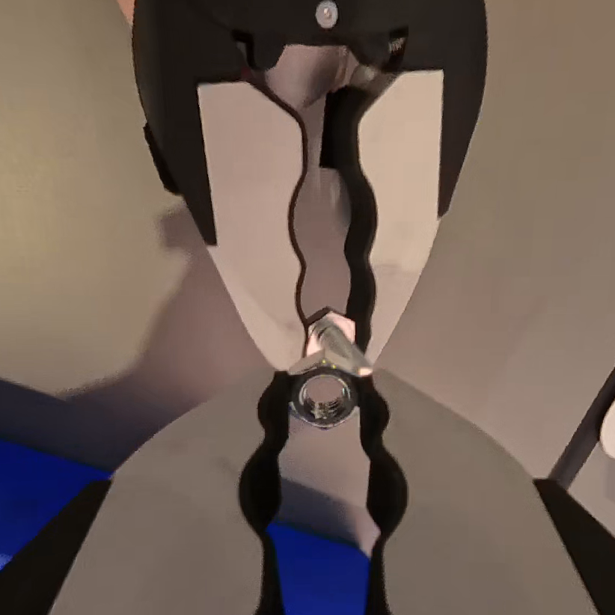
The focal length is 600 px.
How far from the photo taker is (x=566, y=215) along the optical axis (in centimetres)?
33.8

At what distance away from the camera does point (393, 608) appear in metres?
0.068

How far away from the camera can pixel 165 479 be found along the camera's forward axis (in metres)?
0.094

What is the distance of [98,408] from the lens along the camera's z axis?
0.293 metres

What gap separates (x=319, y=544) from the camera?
13.04 inches

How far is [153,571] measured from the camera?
7.6cm

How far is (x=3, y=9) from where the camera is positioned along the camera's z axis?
0.247m

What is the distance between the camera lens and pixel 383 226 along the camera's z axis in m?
0.186
